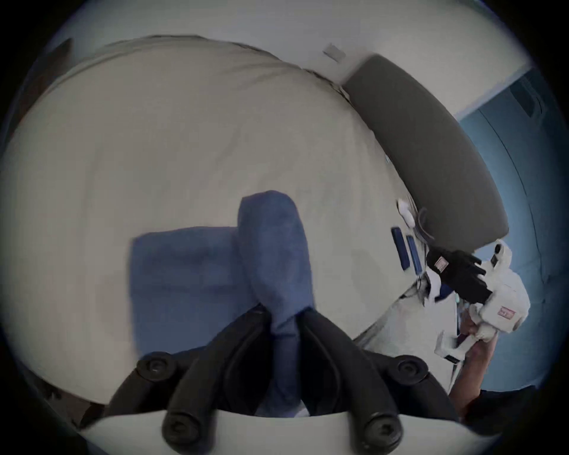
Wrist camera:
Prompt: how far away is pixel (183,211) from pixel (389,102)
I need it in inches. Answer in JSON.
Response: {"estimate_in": 49.4}

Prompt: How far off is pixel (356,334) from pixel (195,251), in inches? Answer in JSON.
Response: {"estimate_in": 12.7}

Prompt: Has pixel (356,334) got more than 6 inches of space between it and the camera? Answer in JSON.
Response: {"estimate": true}

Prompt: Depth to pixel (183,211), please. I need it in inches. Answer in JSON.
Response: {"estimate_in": 7.9}

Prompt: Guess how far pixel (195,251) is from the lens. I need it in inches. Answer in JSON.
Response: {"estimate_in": 6.8}

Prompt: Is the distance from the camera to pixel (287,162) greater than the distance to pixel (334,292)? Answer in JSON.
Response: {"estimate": true}

